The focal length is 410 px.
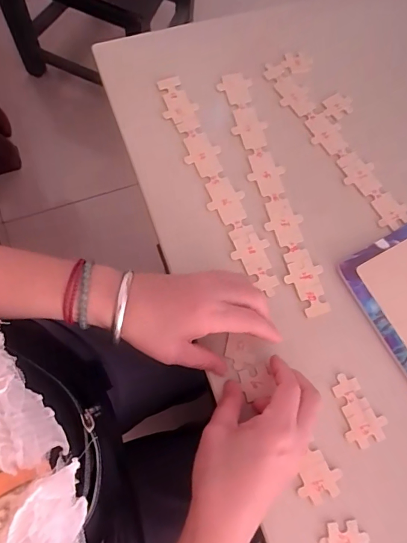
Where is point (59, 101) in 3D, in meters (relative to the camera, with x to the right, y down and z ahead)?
(-0.398, -0.472, 1.131)

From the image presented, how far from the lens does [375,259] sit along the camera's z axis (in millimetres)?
387

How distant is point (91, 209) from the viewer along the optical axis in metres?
0.96

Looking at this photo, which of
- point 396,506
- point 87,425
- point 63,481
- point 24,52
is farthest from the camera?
point 24,52

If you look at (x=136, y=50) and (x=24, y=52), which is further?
(x=24, y=52)

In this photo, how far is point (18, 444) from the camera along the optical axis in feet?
0.70

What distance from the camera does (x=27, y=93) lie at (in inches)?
44.88

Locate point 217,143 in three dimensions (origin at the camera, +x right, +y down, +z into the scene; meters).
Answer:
(0.014, -0.130, 0.415)

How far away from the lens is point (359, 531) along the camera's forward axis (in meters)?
0.33

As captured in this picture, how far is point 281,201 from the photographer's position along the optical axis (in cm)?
40.3

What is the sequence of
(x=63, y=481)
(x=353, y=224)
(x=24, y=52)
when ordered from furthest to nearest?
(x=24, y=52), (x=353, y=224), (x=63, y=481)

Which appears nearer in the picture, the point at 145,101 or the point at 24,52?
the point at 145,101

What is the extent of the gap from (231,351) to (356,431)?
125 mm

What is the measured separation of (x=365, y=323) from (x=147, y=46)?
1.195ft

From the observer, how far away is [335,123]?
1.425 ft

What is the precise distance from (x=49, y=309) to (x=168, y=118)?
233 mm

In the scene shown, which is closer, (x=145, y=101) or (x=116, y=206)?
(x=145, y=101)

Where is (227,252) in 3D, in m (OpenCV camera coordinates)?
(0.022, -0.018, 0.386)

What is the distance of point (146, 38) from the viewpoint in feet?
1.46

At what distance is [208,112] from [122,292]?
0.23m

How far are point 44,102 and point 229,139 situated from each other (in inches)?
36.62

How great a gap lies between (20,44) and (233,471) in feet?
3.27

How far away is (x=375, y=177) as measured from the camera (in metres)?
0.42
